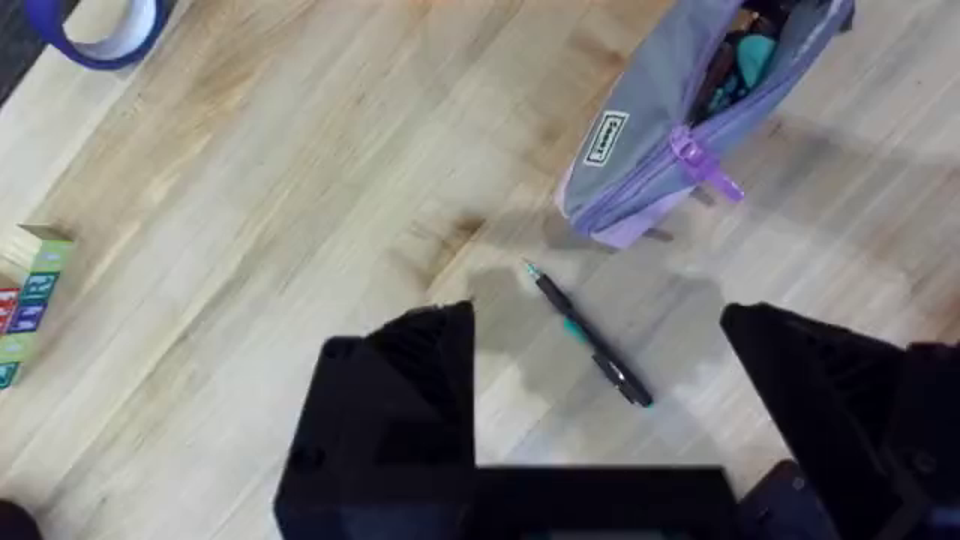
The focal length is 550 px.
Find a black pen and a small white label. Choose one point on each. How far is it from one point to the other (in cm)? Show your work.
Black pen: at (615, 368), depth ~ 41.7 cm
Small white label: at (615, 119), depth ~ 36.6 cm
Difference across the image ~ 17.6 cm
Depth difference = 41.7 - 36.6 = 5.1 cm
Total distance = sqrt(difference across the image**2 + depth difference**2) = sqrt(17.6**2 + 5.1**2) = 18.3 cm
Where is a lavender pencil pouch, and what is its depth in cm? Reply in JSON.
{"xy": [651, 152], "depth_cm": 33.2}
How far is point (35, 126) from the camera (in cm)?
49.5
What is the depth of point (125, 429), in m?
0.486
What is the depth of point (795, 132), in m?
0.406
